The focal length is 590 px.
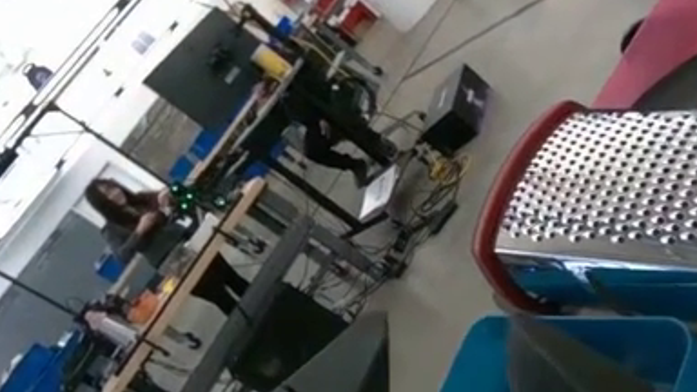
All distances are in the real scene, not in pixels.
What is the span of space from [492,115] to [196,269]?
171.4 centimetres

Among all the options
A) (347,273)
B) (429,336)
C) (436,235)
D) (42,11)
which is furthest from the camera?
(42,11)

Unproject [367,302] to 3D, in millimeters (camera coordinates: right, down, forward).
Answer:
(104, 554, 3041)

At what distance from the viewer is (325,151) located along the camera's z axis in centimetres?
365.7

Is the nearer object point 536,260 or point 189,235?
point 536,260

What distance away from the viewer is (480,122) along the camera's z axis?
10.541ft

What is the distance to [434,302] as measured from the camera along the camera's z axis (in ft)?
8.101

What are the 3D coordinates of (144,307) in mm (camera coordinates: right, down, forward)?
(-1000, 554, 2951)

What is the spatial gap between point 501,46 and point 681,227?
3638mm

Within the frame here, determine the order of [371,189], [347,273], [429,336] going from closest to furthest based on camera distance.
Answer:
[429,336] → [347,273] → [371,189]

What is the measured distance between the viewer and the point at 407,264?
2.933 m

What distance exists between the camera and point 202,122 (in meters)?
2.999

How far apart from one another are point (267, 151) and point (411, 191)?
2.803 feet

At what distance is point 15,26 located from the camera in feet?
13.301

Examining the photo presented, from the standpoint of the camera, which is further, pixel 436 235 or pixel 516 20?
pixel 516 20

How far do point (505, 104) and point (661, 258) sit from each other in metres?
2.944

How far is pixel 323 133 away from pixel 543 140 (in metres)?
3.211

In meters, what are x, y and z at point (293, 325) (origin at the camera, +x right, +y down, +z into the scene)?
(-0.247, 0.592, 2.675)

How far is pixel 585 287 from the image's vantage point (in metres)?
0.336

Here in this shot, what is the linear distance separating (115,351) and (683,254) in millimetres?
2878

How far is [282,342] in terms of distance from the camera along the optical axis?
104.41 inches

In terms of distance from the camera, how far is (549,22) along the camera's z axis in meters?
3.280

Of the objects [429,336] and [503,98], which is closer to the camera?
[429,336]
